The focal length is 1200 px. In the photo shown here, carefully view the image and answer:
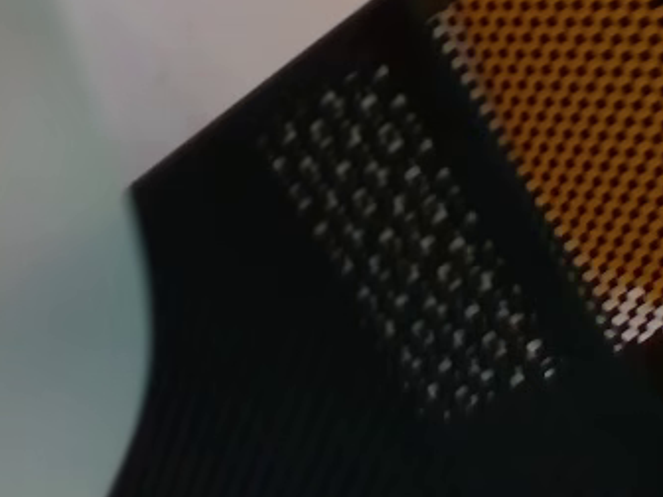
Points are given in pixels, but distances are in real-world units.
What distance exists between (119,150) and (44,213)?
2.5 centimetres

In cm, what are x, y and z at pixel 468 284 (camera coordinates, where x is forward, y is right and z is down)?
(14.2, 1.6, 0.4)

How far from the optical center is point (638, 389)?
0.135 metres

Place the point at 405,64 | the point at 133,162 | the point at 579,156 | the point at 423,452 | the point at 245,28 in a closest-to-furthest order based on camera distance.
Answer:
the point at 405,64
the point at 423,452
the point at 579,156
the point at 133,162
the point at 245,28

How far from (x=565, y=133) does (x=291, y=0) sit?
102mm

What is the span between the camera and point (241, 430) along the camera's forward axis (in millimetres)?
177

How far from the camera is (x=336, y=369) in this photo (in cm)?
16.1

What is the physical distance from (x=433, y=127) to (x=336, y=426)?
0.049 meters

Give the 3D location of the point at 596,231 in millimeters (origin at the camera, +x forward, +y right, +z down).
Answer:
(209, 46, -3)

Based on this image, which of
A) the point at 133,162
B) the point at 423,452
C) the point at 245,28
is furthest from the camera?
the point at 245,28

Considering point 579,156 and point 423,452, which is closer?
point 423,452

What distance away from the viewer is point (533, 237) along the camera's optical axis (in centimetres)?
13.5

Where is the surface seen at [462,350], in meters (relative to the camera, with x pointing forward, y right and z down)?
(0.147, 0.016, 0.012)

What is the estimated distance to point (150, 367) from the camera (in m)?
0.184

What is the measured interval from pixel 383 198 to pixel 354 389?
2.9 cm

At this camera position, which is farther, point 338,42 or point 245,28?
point 245,28

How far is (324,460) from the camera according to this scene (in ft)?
0.556

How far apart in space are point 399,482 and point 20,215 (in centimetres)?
9.1

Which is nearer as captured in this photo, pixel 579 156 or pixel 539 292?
pixel 539 292

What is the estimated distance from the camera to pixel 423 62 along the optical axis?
0.439 feet

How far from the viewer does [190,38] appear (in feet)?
0.855

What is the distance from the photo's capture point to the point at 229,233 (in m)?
0.162
